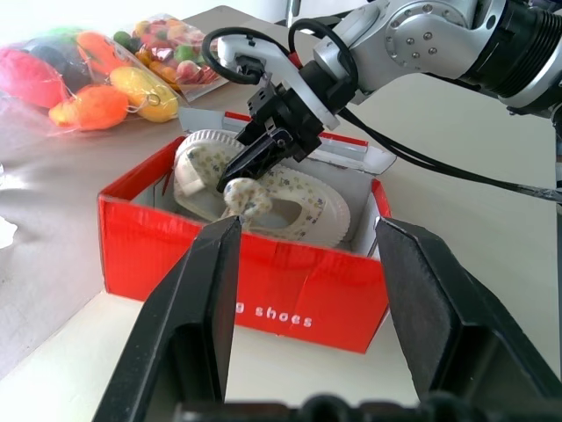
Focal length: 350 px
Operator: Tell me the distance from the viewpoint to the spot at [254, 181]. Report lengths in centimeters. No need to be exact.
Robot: Looks like 27 centimeters.
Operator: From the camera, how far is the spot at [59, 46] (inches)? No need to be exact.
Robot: That's 16 inches.
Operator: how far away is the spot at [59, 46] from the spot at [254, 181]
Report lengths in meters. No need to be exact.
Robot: I'd say 0.32 meters.
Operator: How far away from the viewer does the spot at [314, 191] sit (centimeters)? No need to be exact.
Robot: Maybe 28 centimeters.
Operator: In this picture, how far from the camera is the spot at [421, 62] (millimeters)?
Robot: Maybe 233 millimeters.
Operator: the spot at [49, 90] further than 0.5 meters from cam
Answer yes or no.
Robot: No
